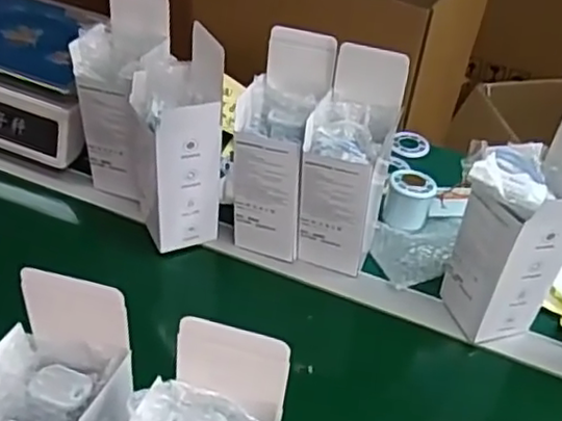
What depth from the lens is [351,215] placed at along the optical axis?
70.7 cm

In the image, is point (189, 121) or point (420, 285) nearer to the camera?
point (189, 121)

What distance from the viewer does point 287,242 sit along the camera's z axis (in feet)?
2.52

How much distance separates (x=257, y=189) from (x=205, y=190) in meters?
0.06

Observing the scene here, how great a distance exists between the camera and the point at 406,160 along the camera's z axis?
94.4 cm

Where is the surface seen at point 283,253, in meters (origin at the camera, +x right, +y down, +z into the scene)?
(0.003, 0.049, 0.778)

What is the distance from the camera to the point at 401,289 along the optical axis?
0.74 meters

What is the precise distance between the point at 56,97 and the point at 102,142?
0.254 feet

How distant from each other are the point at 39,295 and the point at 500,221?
40.9 centimetres

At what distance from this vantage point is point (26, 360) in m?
0.46

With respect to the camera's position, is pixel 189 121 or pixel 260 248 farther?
pixel 260 248

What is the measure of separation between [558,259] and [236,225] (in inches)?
13.25

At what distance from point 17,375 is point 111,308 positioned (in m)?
0.09

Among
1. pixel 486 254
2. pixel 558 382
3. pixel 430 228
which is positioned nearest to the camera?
pixel 486 254

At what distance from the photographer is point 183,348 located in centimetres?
41.8

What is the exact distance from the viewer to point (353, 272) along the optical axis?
76.4 cm

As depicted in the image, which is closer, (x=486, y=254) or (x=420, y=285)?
(x=486, y=254)

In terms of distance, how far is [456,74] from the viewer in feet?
4.19

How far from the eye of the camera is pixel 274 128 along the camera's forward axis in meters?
0.71

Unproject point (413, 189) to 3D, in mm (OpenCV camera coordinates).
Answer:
(155, -24, 799)

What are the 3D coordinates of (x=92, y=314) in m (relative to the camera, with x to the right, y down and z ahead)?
(-0.119, 0.066, 0.428)

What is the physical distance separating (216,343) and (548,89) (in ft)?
5.26

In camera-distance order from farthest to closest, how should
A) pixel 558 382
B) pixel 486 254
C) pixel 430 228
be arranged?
pixel 430 228 → pixel 558 382 → pixel 486 254
